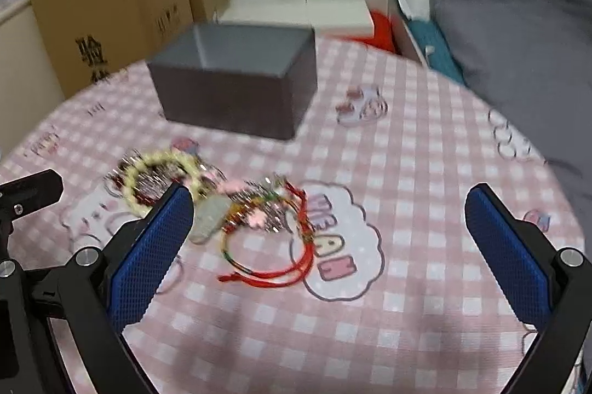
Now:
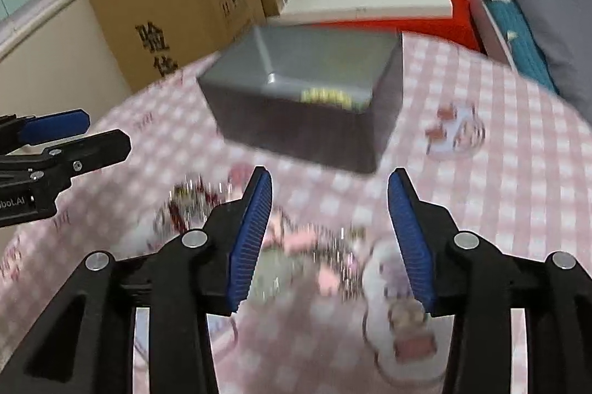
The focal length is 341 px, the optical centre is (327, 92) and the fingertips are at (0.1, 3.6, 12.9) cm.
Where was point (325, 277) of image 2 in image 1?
[254, 216]
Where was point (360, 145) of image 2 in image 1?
[281, 119]
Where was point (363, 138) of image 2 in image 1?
[283, 114]
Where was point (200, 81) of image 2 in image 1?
[151, 66]
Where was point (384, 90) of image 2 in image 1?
[301, 78]
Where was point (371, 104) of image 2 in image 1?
[289, 88]
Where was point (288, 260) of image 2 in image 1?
[223, 204]
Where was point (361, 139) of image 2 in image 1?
[281, 114]
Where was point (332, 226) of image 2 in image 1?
[259, 178]
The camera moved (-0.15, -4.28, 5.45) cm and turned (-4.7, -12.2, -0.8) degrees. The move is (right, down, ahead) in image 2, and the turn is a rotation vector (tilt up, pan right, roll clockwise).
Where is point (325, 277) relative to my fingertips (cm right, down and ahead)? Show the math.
Same point in image 1: (254, 216)
Lens distortion: too large to triangulate
Estimated depth ≈ 18.2 cm
Right of the camera ≈ -0.1 cm
Down from the camera ≈ 11.1 cm
From the fingertips = (right, down, depth) - fingertips = (-0.1, 11.1, 18.2) - (0.1, 3.6, 12.9) = (-0.2, 7.5, 5.3) cm
Would the fingertips close on that exact spot? no
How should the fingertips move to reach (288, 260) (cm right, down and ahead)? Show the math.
Same point in image 1: (223, 204)
Lens distortion: too large to triangulate
Estimated depth ≈ 19.4 cm
Right of the camera ≈ -2.5 cm
Down from the camera ≈ 10.6 cm
From the fingertips = (right, down, depth) - fingertips = (-2.5, 10.6, 19.4) - (0.1, 3.6, 12.9) = (-2.6, 7.0, 6.5) cm
Would the fingertips close on that exact spot? no
